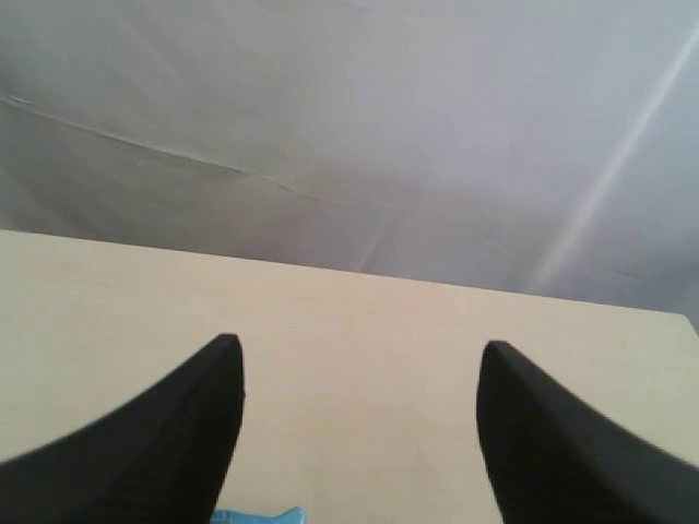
Could you estimate how far the spot at pixel [364, 108] is from the camera? A rough figure will do. approximately 71 cm
Which object, the spot at pixel [450, 501] or the spot at pixel [438, 72], has more distance to the camera? the spot at pixel [438, 72]
Which is nearer to us in this shot, the spot at pixel [18, 81] or the spot at pixel [27, 188]? the spot at pixel [18, 81]
